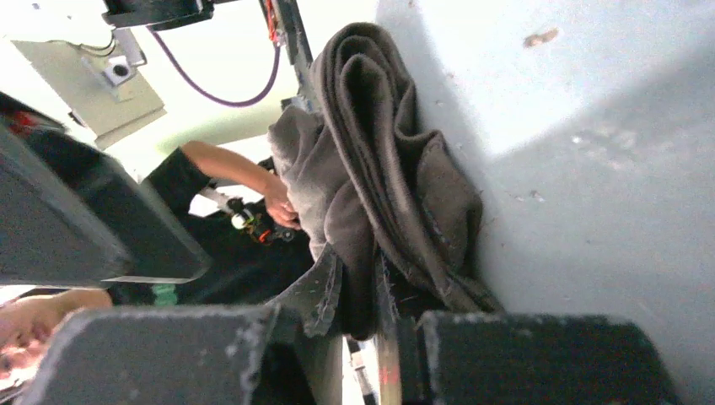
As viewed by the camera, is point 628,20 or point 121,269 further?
point 121,269

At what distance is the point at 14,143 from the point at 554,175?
0.513 ft

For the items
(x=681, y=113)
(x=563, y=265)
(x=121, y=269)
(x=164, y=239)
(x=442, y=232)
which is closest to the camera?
(x=681, y=113)

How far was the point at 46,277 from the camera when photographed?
0.371 ft

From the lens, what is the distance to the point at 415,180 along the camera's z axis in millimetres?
91

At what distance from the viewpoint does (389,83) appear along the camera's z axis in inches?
3.75

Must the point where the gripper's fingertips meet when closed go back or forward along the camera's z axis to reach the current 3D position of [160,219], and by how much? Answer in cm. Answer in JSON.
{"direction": "forward", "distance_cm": 3.8}

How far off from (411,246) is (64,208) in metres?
0.111

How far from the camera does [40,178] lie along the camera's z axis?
0.379 feet

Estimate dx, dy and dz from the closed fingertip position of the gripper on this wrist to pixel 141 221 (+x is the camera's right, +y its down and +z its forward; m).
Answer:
(-0.113, -0.008, 0.037)

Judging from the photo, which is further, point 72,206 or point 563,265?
point 72,206

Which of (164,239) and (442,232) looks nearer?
(442,232)

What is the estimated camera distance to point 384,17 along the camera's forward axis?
0.322 ft

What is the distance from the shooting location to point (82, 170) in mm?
184

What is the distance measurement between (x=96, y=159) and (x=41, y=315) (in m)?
0.472

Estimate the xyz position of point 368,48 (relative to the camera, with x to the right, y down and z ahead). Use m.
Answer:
(0.002, -0.042, 0.097)

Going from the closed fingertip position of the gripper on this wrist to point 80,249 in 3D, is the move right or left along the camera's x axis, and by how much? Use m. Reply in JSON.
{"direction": "left", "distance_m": 0.089}

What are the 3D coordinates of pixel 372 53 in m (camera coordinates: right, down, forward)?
(0.003, -0.040, 0.097)

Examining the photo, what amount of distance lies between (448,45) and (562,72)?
3.0 centimetres

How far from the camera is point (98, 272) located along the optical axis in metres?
0.114

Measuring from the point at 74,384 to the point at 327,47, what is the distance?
91mm

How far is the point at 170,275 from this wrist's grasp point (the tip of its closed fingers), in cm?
10.2

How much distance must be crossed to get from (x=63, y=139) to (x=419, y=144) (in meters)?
0.168

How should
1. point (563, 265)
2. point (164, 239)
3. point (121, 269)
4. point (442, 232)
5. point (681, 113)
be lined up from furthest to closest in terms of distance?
point (164, 239) > point (121, 269) > point (442, 232) > point (563, 265) > point (681, 113)

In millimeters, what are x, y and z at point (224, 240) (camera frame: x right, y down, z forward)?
(-322, 87, 859)

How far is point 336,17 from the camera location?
0.159 meters

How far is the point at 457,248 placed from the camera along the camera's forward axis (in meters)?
0.084
